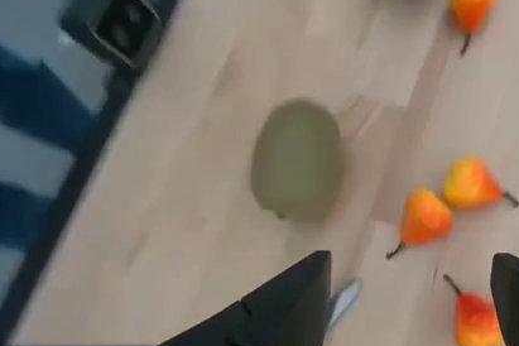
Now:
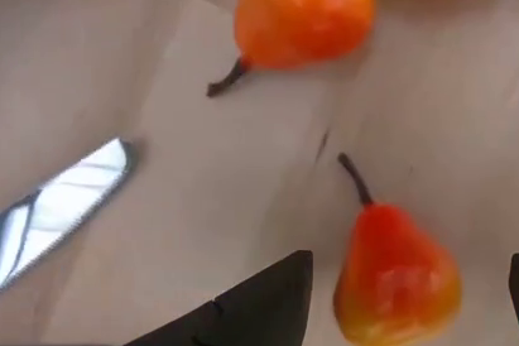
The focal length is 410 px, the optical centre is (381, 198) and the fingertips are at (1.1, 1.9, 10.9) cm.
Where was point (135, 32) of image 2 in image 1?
[357, 237]
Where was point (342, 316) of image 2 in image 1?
[457, 338]
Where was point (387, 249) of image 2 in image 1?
[471, 309]
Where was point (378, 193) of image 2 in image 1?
[462, 289]
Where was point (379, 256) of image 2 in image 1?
[469, 312]
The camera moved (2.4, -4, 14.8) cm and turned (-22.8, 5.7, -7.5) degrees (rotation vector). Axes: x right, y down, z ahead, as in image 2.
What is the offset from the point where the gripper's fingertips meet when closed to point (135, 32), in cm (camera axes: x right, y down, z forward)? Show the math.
In image 1: (357, 237)
Lens distortion: small
With the camera's turn undone = (357, 237) rotated by (22.8, -5.7, 7.5) degrees = (319, 63)
Disparity in x = 319 - 135 = 184 px
Pixels from centre = 319 - 381 = -62 px
Depth = (focal length × move right - pixels from centre × move ahead) / disparity = (410 × 2.4 - (-62) × 14.8) / 184 = (984 - (-917.6)) / 184 = 1901.6 / 184 = 10.3 cm
Right of the camera = (x - centre x) × depth / focal length = (135 - 381) × 10.3 / 410 = -6.2 cm
Down from the camera = (y - centre y) × depth / focal length = (32 - 198) × 10.3 / 410 = -4.2 cm
From the fingertips = (right, down, depth) - fingertips = (-6.2, -4.2, 10.3) - (1.1, 1.9, 10.9) = (-7.3, -6.1, -0.6) cm
Would closing now pinch that exact spot? no
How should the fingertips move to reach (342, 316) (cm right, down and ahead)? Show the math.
In image 1: (457, 338)
Lens distortion: small
With the camera's turn undone = (457, 338) rotated by (22.8, -5.7, 7.5) degrees = (405, 175)
Disparity in y = 175 - 316 = -141 px
Pixels from centre = 175 - 198 = -23 px
Depth = (focal length × move down - pixels from centre × move ahead) / disparity = (410 × (-4) - (-23) × 14.8) / (-141) = (-1640 - (-340.4)) / (-141) = -1299.6 / (-141) = 9.2 cm
Right of the camera = (x - centre x) × depth / focal length = (342 - 381) × 9.2 / 410 = -0.9 cm
Down from the camera = (y - centre y) × depth / focal length = (316 - 198) × 9.2 / 410 = 2.6 cm
From the fingertips = (right, down, depth) - fingertips = (-0.9, 2.6, 9.2) - (1.1, 1.9, 10.9) = (-2.0, 0.7, -1.7) cm
Would closing now pinch that exact spot? yes
